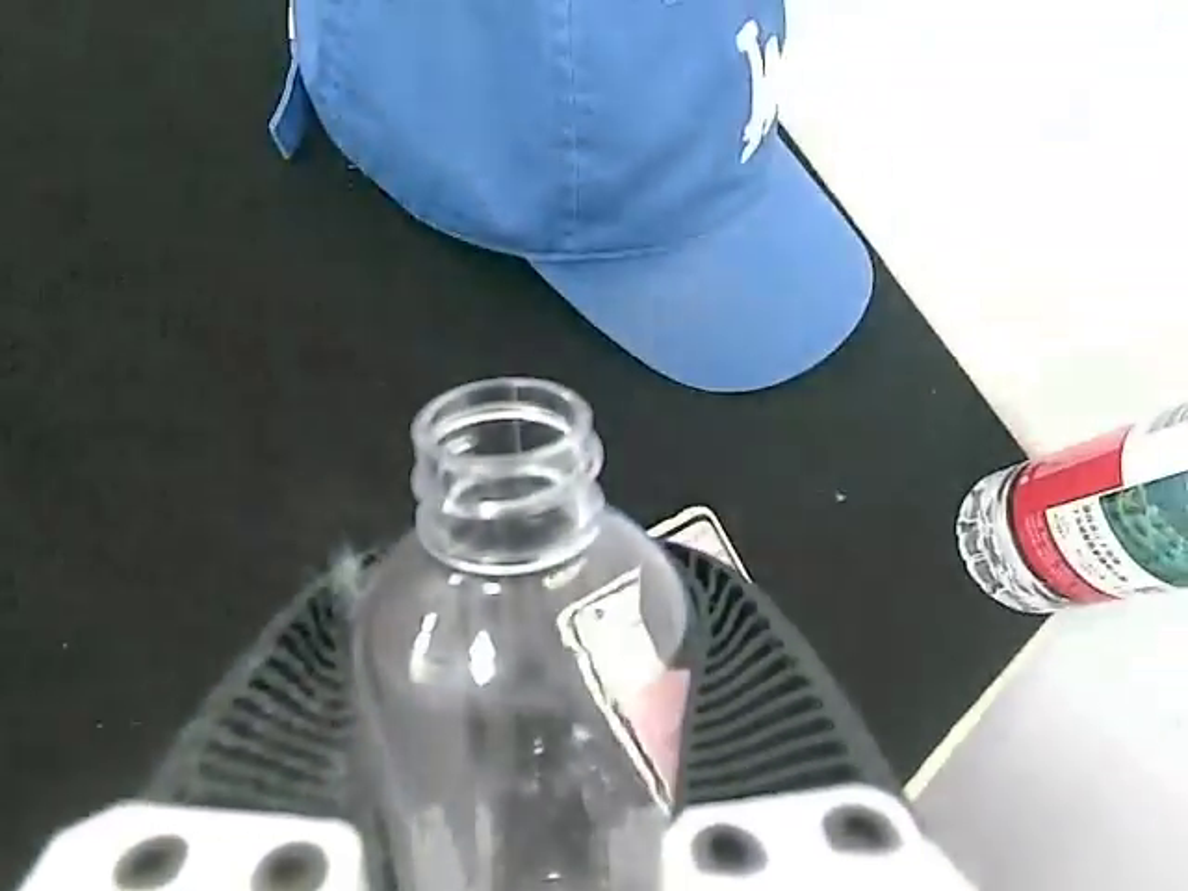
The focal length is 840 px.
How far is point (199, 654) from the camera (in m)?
0.253
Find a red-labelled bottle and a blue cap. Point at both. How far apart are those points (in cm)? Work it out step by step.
Red-labelled bottle: pixel (1077, 511), depth ≈ 29.4 cm
Blue cap: pixel (559, 147), depth ≈ 27.4 cm
Gap in the image plane ≈ 21.6 cm
Depth gap = 29.4 - 27.4 = 2.0 cm
Total distance = sqrt(gap in the image plane^2 + depth gap^2) = sqrt(21.6^2 + 2.0^2) = 21.7 cm
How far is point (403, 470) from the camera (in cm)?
28.8
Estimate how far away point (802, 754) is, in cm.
8.7
